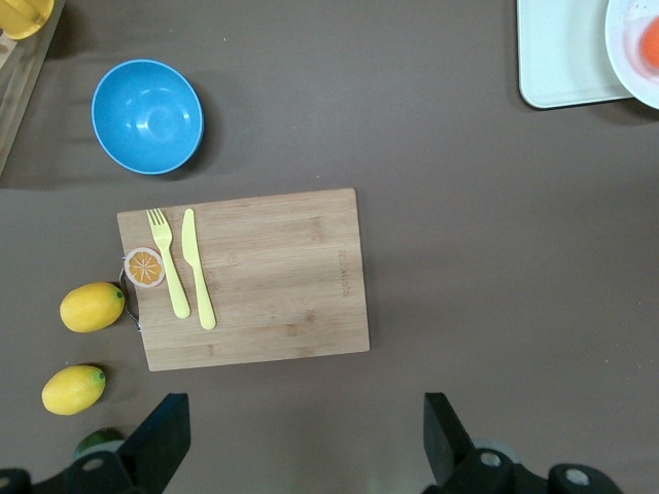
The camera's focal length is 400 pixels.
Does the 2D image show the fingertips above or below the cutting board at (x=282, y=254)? Below
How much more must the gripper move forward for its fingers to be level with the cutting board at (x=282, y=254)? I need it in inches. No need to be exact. 16 inches
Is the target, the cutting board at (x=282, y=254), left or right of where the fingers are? Left
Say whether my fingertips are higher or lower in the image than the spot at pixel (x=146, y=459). Higher
